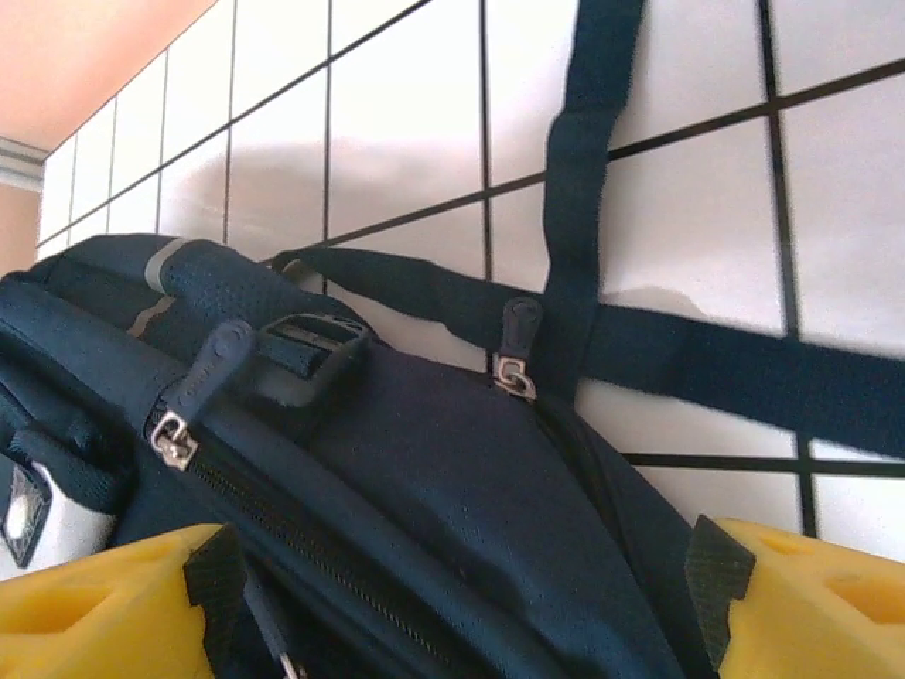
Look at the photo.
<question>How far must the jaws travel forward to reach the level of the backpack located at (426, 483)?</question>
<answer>2.2 in from the fingertips.</answer>
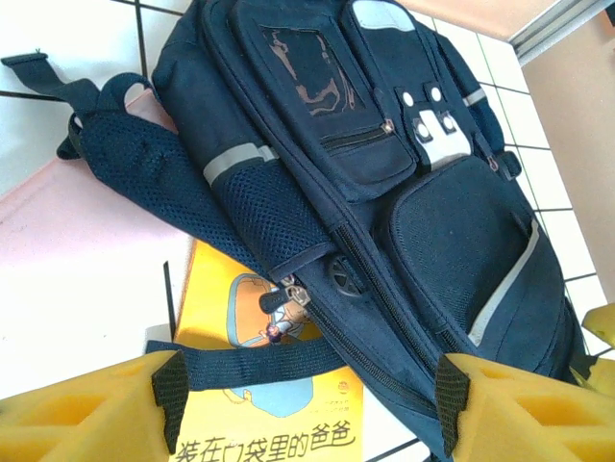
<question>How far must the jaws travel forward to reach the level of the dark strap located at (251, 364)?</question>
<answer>4.9 in from the fingertips.</answer>
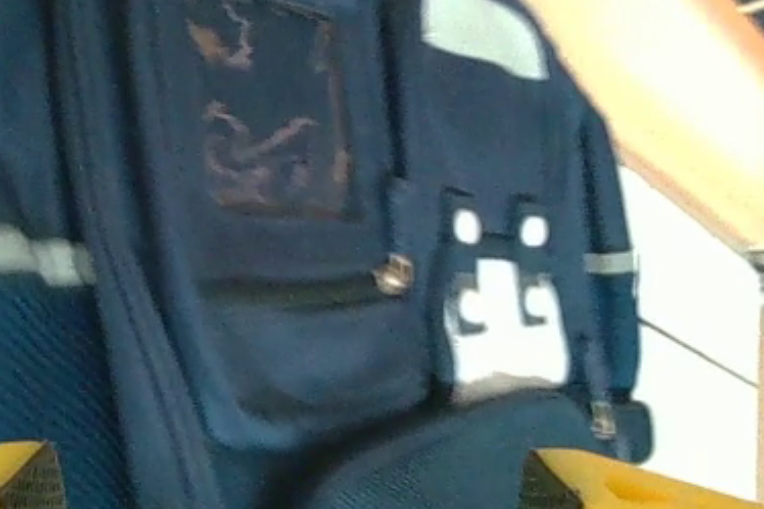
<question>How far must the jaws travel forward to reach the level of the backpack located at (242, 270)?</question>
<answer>5.5 in from the fingertips.</answer>
